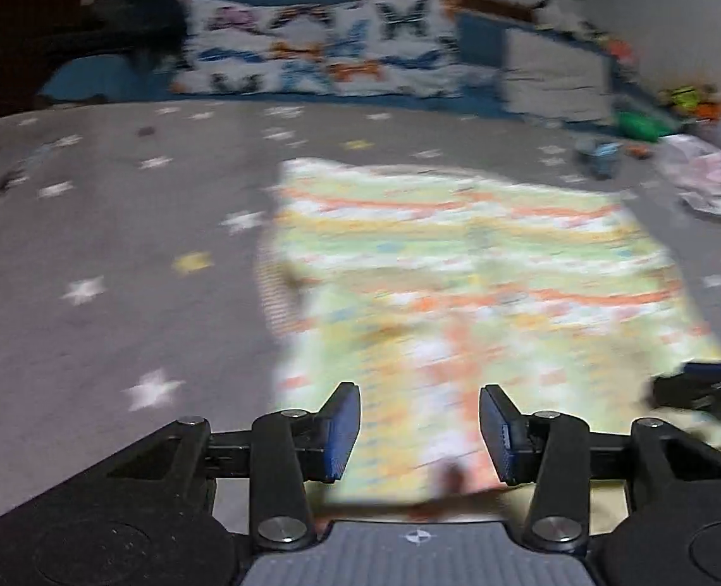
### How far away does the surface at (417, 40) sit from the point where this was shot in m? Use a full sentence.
The depth of the surface at (417, 40) is 1.77 meters.

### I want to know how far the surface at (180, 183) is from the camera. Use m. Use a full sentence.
From the viewpoint of this photo, the surface at (180, 183) is 0.38 meters away.

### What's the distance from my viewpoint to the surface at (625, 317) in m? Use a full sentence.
The distance from the camera to the surface at (625, 317) is 0.31 meters.

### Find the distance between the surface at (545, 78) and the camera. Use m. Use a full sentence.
Relative to the camera, the surface at (545, 78) sits at a depth of 1.92 meters.

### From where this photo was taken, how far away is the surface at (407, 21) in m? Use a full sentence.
The surface at (407, 21) has a depth from the camera of 1.73 meters.

